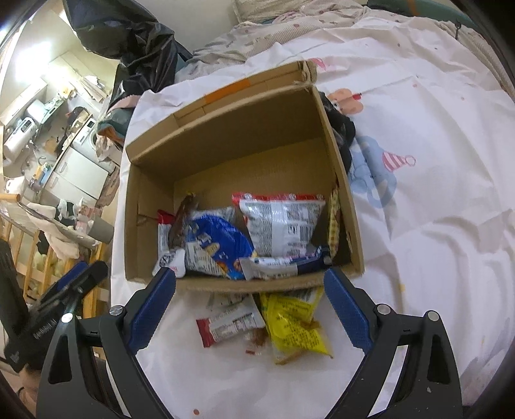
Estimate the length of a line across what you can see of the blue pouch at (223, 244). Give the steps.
Physical size ≈ 4.1 cm
Edges: (210, 256), (239, 231)
Size in the image = √((239 − 210)² + (256 − 231)²) = 38 px
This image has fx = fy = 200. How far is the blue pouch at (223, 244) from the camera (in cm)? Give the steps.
Distance from the camera = focal length × physical size ÷ size in the image = 200 × 4.1 ÷ 38 = 21.6 cm
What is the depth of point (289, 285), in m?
0.15
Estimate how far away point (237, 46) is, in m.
0.69
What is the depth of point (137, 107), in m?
0.50
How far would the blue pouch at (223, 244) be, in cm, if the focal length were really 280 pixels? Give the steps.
Distance from the camera = focal length × physical size ÷ size in the image = 280 × 4.1 ÷ 38 = 30.2 cm
